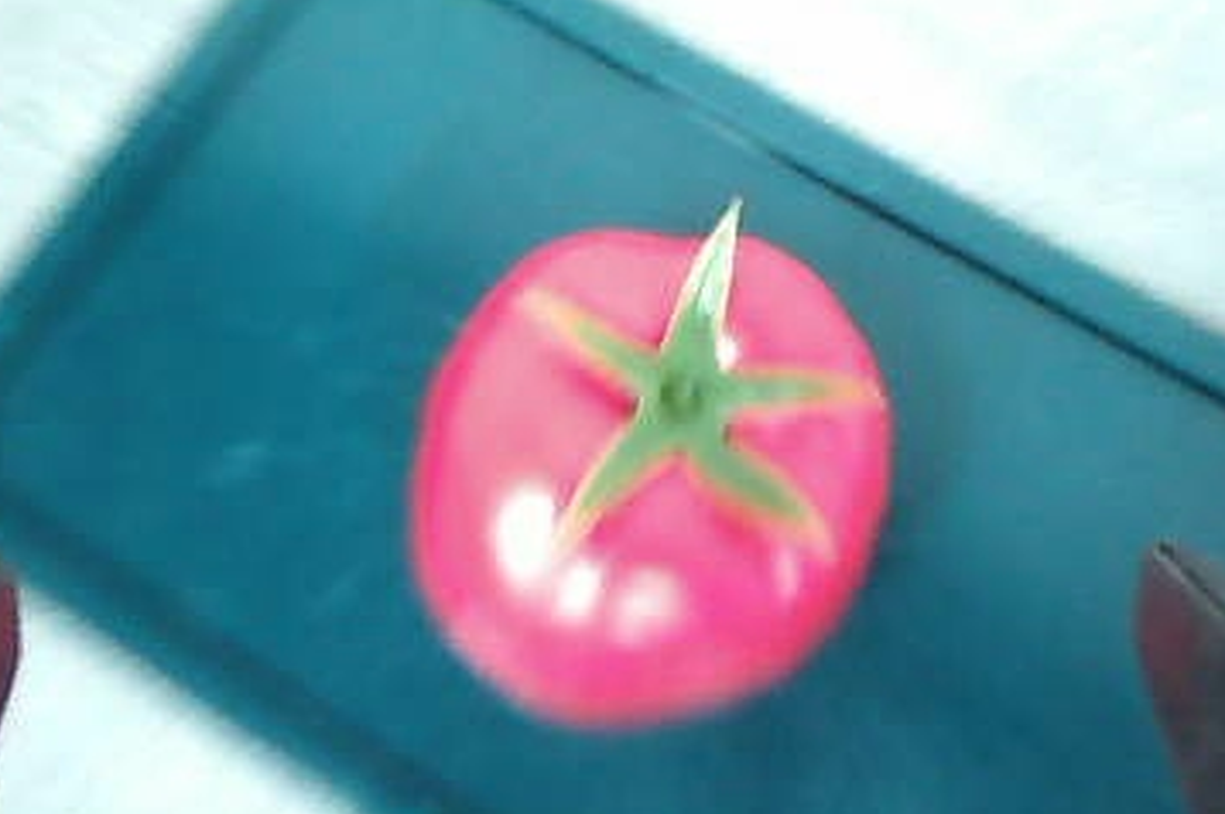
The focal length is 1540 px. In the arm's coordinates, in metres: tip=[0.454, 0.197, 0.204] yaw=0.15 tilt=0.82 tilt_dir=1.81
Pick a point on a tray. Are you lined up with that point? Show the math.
Tray: at (278, 302)
Where the gripper would land if lowered vertically: (654, 797)
Error right in the image ≈ -0.073 m
Error up in the image ≈ 0.091 m
Image right, in the arm's axes = (cos(yaw), sin(yaw)) = (cos(0.15), sin(0.15)) = (0.989, 0.149)
Image up, in the arm's axes = (-sin(yaw), cos(yaw)) = (-0.149, 0.989)
Move = error right × image right + error up × image up = -0.073 × (0.989, 0.149) + 0.091 × (-0.149, 0.989) = (-0.086, 0.079) m
New position = tip + move = (0.454, 0.197) + (-0.086, 0.079) = (0.368, 0.276) m
Length of the move = √((-0.086)² + 0.079²) = 0.117 m
Lined up (within 0.02 m)? 0.117 ≥ 0.02, so no
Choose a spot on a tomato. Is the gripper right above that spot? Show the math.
Tomato: at (648, 473)
Where the gripper would land if lowered vertically: (654, 797)
Error right in the image ≈ 0.002 m
Error up in the image ≈ 0.039 m
Image right, in the arm's axes = (cos(yaw), sin(yaw)) = (cos(0.15), sin(0.15)) = (0.989, 0.149)
Image up, in the arm's axes = (-sin(yaw), cos(yaw)) = (-0.149, 0.989)
Move = error right × image right + error up × image up = 0.002 × (0.989, 0.149) + 0.039 × (-0.149, 0.989) = (-0.004, 0.039) m
New position = tip + move = (0.454, 0.197) + (-0.004, 0.039) = (0.450, 0.236) m
Length of the move = √((-0.004)² + 0.039²) = 0.039 m
Lined up (within 0.02 m)? 0.039 ≥ 0.02, so no
